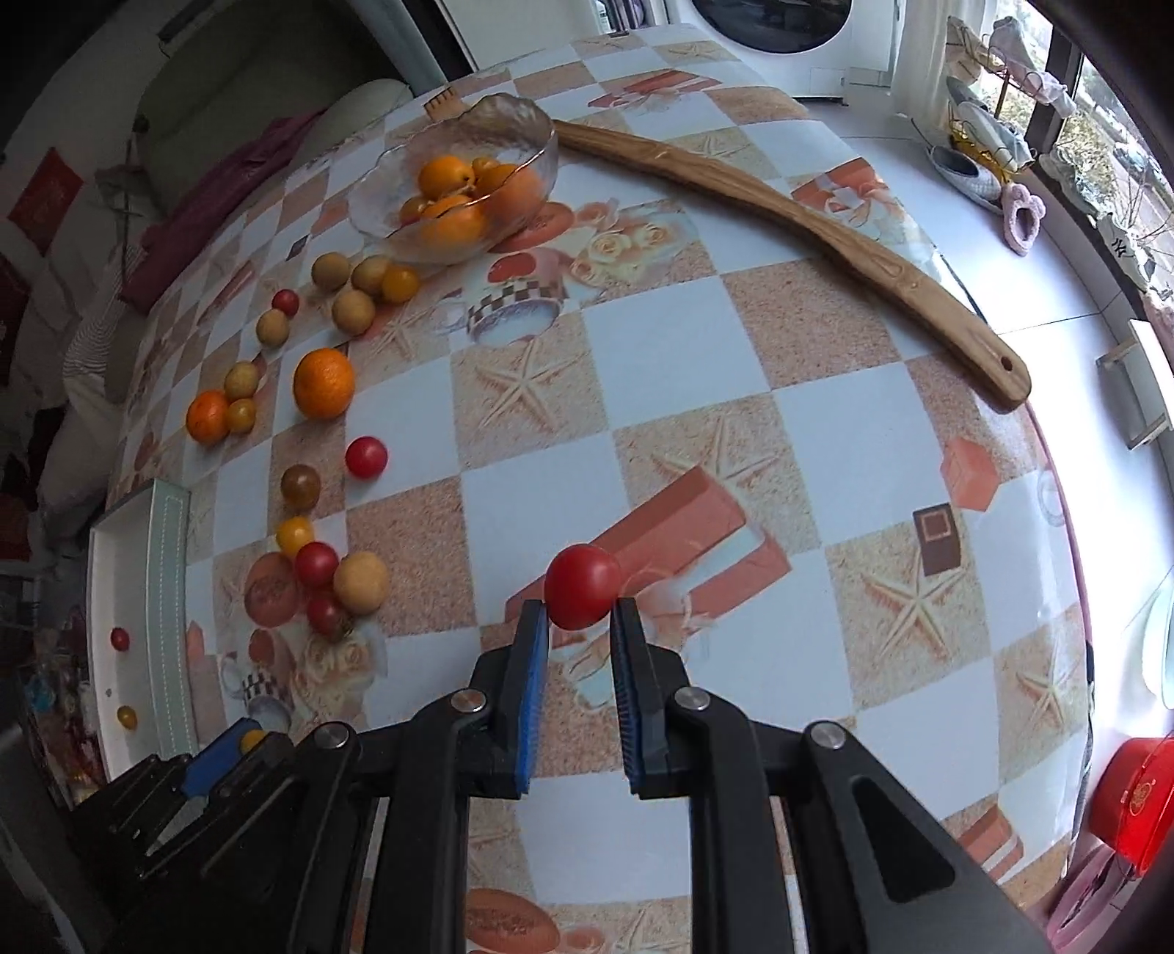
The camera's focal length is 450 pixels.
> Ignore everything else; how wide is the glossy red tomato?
Just about 0.02 meters.
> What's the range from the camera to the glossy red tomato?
0.11 meters or so.
